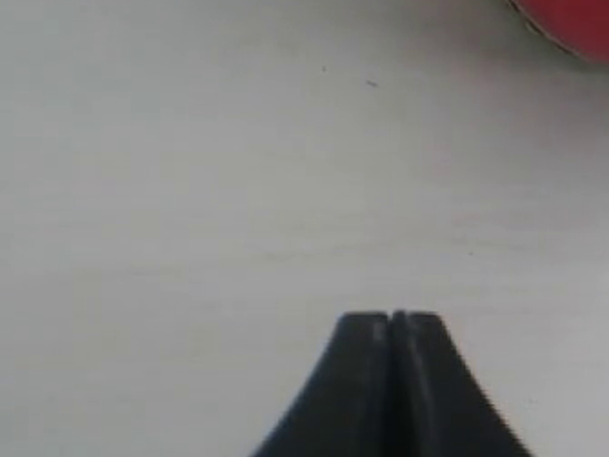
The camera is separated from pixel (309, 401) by 94 millimetres.
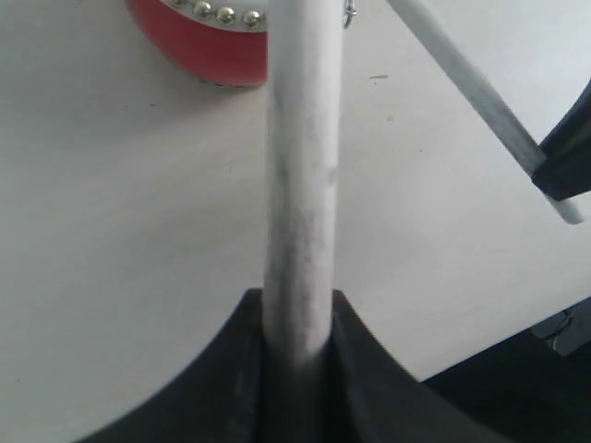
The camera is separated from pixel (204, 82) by 317 millimetres.
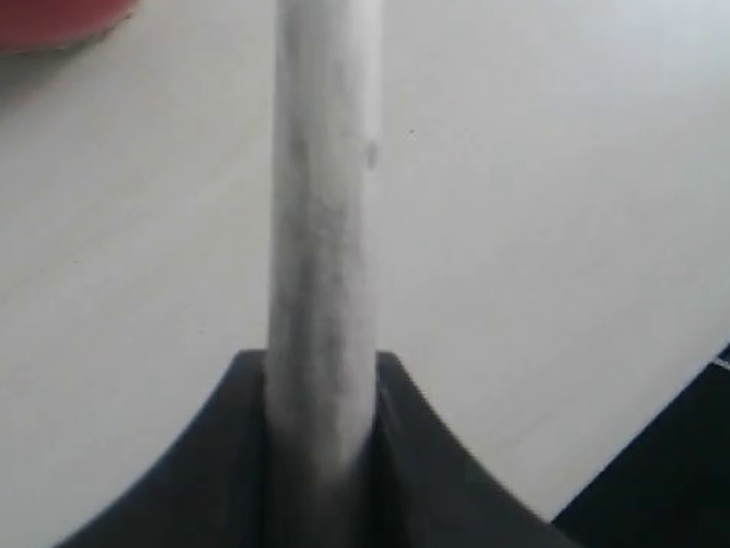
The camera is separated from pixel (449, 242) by 309 millimetres.
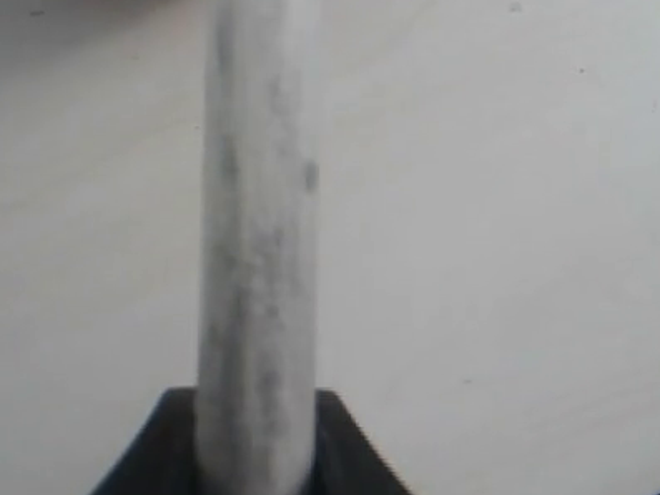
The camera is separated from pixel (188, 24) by 283 millimetres.
